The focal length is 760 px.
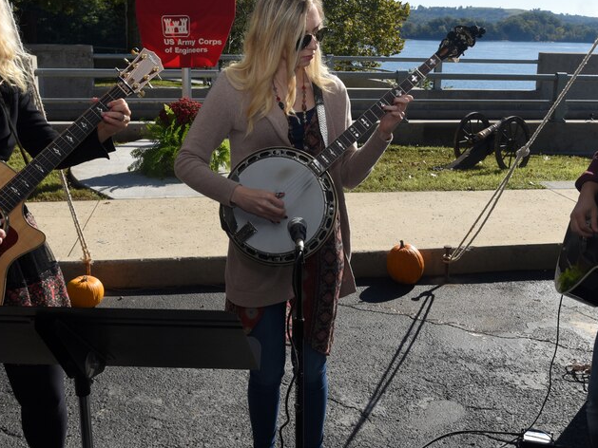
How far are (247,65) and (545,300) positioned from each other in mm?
3672

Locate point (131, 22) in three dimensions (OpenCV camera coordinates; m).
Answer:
(-5.35, -6.45, 24.58)

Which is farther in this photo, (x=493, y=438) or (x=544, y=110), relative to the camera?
(x=544, y=110)

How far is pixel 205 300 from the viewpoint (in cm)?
572

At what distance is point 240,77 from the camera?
9.88 ft

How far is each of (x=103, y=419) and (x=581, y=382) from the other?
2.73 meters

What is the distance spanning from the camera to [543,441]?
11.9ft

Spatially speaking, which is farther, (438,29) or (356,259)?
(438,29)

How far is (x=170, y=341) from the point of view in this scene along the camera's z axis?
1906mm

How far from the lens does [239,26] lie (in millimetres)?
30992

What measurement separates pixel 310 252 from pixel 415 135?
10.1 metres

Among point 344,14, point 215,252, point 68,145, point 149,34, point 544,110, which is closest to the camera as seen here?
point 68,145

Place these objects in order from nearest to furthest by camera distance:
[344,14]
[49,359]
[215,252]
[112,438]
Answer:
[49,359]
[112,438]
[215,252]
[344,14]

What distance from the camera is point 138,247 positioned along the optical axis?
243 inches

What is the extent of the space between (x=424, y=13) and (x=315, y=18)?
78117mm

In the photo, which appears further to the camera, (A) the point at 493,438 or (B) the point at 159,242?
(B) the point at 159,242

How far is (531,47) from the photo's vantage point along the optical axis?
61.8 metres

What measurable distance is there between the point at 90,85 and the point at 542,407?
1153 cm

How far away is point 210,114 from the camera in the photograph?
3029 mm

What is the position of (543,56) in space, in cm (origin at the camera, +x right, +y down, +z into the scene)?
(487, -334, 1516)

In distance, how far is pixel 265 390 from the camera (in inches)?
124

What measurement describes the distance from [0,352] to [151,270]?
12.6ft

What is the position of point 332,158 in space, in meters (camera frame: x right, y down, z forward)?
(0.13, -0.26, 3.01)
